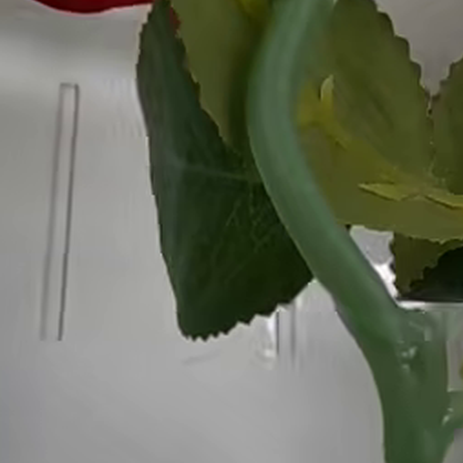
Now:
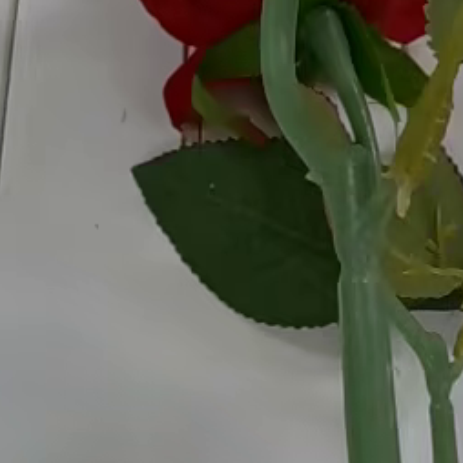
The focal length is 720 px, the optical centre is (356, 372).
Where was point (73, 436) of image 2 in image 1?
out of view
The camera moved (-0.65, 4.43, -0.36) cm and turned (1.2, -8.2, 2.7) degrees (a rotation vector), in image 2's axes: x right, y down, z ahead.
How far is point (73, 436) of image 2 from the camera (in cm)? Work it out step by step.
Same point in image 1: out of view, so can't triangulate
Estimated depth ≈ 17.3 cm
